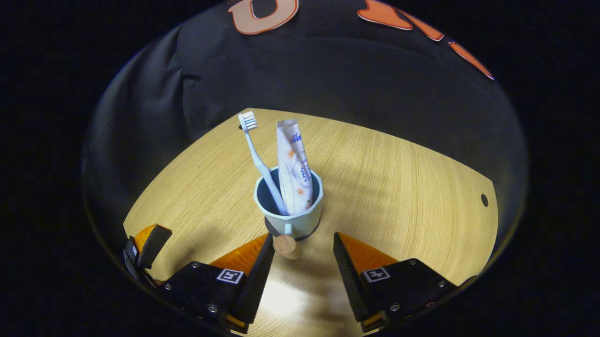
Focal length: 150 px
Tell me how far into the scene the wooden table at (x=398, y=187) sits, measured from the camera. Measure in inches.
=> 10.8 in.
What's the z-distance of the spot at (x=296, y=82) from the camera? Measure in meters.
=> 0.378 m.
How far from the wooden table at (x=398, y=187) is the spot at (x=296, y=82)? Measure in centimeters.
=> 42.7 cm.
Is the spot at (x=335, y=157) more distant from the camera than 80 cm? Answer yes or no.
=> No.
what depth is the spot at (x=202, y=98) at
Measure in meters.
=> 0.538 m.
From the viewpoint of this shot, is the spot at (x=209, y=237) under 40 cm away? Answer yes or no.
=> Yes.
